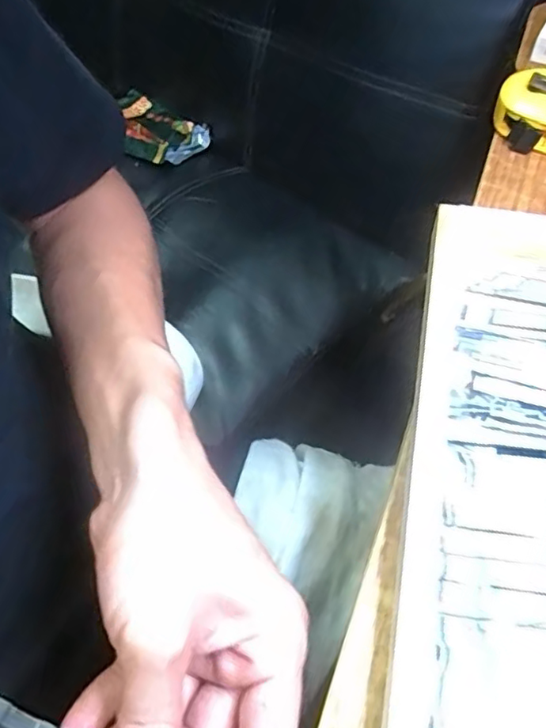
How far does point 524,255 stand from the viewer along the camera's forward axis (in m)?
0.337

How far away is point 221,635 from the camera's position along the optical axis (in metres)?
0.234

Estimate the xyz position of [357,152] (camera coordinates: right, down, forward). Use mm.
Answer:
(139, -351, 931)

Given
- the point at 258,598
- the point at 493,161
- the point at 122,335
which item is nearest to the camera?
the point at 258,598

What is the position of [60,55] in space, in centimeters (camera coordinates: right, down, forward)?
(-11.2, -16.2, 28.8)

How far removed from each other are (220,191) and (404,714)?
0.816m

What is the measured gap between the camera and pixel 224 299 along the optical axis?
2.667 feet

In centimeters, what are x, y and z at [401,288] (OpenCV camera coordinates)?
(18.1, -10.9, 81.3)

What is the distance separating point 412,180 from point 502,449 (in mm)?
744

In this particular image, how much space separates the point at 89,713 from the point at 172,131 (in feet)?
3.108

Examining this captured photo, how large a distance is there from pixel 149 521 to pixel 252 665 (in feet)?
0.217

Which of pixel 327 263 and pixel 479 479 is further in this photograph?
pixel 327 263

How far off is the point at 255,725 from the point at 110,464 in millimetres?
114

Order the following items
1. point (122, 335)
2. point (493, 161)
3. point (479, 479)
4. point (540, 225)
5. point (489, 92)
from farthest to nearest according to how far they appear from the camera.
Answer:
1. point (489, 92)
2. point (493, 161)
3. point (540, 225)
4. point (122, 335)
5. point (479, 479)

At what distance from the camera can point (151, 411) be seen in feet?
0.845

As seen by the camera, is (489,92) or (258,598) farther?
(489,92)

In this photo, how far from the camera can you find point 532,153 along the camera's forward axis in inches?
15.71

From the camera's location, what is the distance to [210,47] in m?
1.005

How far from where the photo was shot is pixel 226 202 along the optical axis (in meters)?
0.903

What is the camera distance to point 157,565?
0.229 m

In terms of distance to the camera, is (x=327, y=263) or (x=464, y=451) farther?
(x=327, y=263)

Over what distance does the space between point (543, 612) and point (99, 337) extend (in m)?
0.230

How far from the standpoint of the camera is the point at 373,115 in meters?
0.818
